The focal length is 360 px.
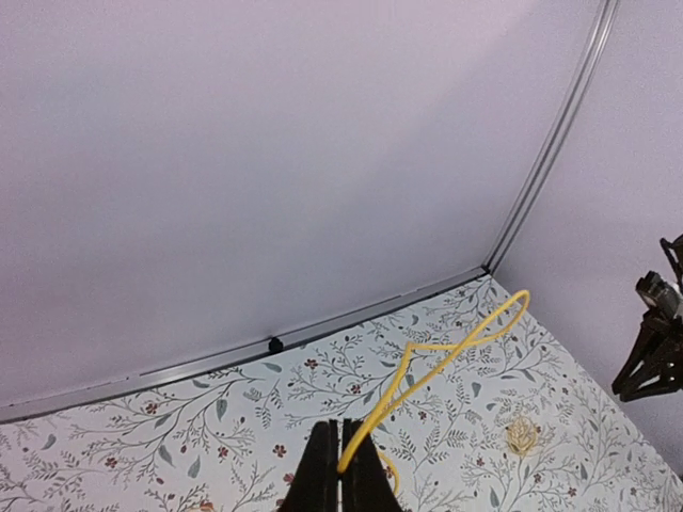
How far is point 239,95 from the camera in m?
0.294

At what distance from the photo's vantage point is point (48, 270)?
280 millimetres

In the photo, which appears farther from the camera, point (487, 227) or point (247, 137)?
point (487, 227)

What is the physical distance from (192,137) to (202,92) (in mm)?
42

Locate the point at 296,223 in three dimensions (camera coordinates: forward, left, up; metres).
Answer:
(0.431, 0.050, 0.033)

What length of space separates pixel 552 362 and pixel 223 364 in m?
0.608

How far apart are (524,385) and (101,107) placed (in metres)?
0.710

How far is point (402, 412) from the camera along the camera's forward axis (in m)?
0.485

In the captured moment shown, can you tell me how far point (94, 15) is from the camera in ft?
0.603

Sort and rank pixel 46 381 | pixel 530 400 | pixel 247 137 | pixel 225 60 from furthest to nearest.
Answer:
pixel 530 400, pixel 46 381, pixel 247 137, pixel 225 60

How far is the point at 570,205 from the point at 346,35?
0.606 meters

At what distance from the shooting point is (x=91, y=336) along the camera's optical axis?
0.358 metres

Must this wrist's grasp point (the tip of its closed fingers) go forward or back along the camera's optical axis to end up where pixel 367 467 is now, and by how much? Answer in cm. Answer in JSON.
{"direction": "back", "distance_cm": 2.5}

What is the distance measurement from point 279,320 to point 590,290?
636 mm

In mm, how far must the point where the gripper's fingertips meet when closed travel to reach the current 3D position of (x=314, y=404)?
408

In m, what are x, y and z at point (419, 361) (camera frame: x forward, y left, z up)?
(0.565, -0.133, -0.179)

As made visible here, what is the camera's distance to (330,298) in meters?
0.571

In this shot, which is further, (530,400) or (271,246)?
(530,400)

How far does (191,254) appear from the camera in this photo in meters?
0.375

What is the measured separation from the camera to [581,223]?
2.110 ft

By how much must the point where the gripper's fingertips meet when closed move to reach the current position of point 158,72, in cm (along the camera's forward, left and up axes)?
(14.8, 14.3, 19.4)

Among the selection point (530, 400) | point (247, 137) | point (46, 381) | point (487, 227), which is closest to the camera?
point (247, 137)

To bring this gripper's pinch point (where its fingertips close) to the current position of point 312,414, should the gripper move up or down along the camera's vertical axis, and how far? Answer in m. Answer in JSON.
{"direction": "down", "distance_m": 0.168}

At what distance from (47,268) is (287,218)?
27.2 cm

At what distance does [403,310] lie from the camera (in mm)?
650

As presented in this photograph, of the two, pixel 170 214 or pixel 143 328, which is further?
pixel 143 328

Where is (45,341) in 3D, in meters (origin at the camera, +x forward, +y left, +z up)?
(0.321, 0.342, -0.106)
